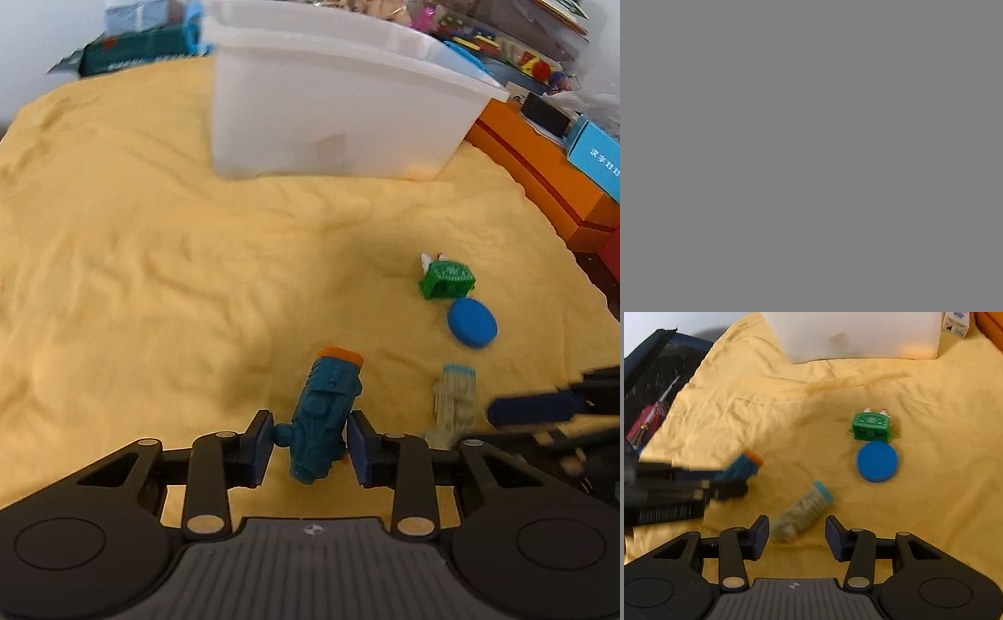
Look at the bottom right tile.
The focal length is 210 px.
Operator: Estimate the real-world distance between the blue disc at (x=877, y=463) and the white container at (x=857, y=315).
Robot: About 19.1 centimeters
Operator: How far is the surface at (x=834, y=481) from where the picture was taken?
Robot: About 20.1 centimeters
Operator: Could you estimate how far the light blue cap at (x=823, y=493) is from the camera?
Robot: About 18.0 centimeters
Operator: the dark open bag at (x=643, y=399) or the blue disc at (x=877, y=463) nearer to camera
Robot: The blue disc
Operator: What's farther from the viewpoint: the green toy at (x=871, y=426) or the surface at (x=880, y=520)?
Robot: The green toy at (x=871, y=426)
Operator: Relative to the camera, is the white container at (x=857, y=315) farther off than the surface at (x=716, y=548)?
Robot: Yes
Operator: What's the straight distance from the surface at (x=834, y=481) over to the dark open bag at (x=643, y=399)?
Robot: About 103.7 centimeters
